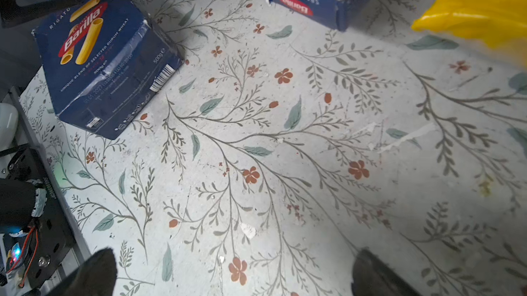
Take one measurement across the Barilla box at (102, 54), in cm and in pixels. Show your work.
True size ≈ 13.6 cm
Opposite edges: (53, 106), (143, 13)
Size in the image = sqrt((143 - 53)^2 + (106 - 13)^2) = 129 px
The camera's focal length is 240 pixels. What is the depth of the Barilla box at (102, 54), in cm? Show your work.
Depth = focal length * true size / size in the image = 240 * 13.6 / 129 = 25.3 cm
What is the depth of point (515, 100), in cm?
16.1
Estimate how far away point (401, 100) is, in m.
0.190
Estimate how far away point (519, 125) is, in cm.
15.6
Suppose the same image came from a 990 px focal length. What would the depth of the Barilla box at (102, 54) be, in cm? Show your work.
Depth = focal length * true size / size in the image = 990 * 13.6 / 129 = 104.4 cm
